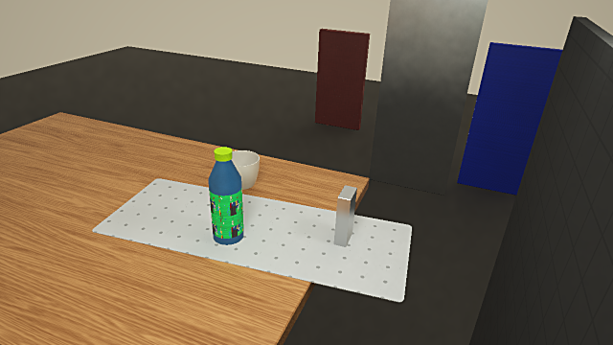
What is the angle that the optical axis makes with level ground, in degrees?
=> around 28 deg
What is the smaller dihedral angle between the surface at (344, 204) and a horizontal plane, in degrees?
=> around 90 deg
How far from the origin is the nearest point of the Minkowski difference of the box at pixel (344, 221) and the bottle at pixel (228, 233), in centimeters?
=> around 17.0 cm
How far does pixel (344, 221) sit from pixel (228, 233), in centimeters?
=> around 21.0 cm
